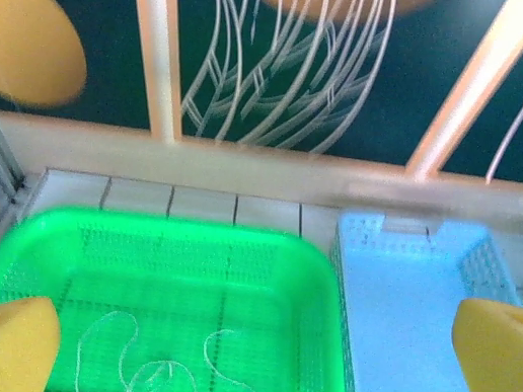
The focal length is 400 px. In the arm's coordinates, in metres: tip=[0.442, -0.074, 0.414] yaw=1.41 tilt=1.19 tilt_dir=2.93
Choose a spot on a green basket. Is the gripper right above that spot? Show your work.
Green basket: pixel (180, 231)
Going straight down, the gripper lands: below the picture
Gap right in the picture ≈ -0.041 m
Gap up in the picture ≈ 0.223 m
Picture right, in the arm's axes = (cos(yaw), sin(yaw)) = (cos(1.41), sin(1.41)) = (0.160, 0.987)
Picture up, in the arm's axes = (-sin(yaw), cos(yaw)) = (-0.987, 0.160)
Move = gap right · picture right + gap up · picture up = -0.041 · (0.160, 0.987) + 0.223 · (-0.987, 0.160) = (-0.227, -0.005) m
Goal = tip + move = (0.442, -0.074) + (-0.227, -0.005) = (0.215, -0.079) m
Length of the move = √((-0.227)² + (-0.005)²) = 0.227 m
Lined up (within 0.02 m)? 0.227 ≥ 0.02, so no
